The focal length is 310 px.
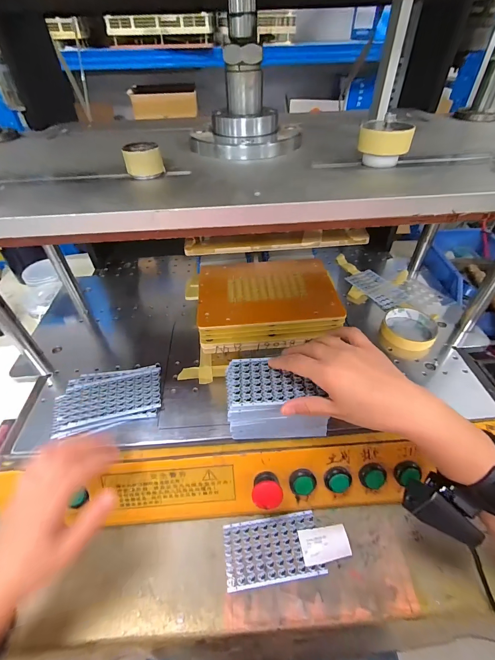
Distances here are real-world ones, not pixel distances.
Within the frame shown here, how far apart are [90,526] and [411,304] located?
572 mm

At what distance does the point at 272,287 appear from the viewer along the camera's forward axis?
0.452 meters

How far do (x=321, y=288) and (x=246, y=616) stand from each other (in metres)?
0.401

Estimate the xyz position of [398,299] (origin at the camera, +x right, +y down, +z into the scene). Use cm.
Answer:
(27.9, -5.6, 56.8)

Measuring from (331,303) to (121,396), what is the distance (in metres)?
0.316

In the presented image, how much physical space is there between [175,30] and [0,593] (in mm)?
1671

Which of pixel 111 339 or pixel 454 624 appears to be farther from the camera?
pixel 111 339

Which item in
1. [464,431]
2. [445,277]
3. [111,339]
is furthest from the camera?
[111,339]

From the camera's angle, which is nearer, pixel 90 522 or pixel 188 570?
pixel 90 522

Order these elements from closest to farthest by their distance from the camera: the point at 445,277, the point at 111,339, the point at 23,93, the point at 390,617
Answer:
the point at 390,617 < the point at 23,93 < the point at 445,277 < the point at 111,339

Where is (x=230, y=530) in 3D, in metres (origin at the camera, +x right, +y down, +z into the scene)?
(-0.021, 0.248, 0.380)

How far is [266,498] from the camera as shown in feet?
1.147

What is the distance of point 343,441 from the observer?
1.223 ft

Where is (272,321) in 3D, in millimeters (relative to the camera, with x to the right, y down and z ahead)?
(35, -12, 420)

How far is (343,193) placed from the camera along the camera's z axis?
0.264 metres

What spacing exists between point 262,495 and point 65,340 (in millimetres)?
498

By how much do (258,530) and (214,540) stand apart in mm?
55

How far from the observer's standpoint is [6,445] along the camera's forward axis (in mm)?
380

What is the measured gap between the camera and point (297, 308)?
42.9cm

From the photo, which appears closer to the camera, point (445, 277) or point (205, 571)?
point (205, 571)

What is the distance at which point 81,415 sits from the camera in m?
0.396

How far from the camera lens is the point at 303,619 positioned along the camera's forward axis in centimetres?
32.2

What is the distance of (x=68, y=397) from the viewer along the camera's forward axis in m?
0.417
